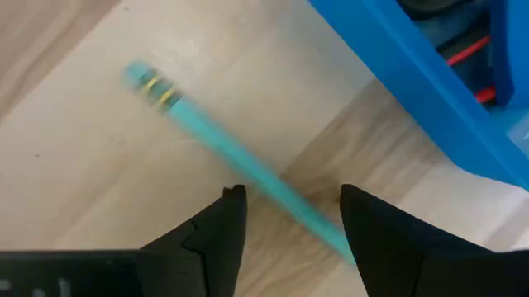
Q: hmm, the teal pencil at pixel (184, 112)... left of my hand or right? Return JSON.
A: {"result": "left"}
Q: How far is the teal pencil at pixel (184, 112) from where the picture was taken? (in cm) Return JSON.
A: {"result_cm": 10.6}
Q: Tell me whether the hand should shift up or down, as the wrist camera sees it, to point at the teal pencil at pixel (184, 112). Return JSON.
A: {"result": "up"}
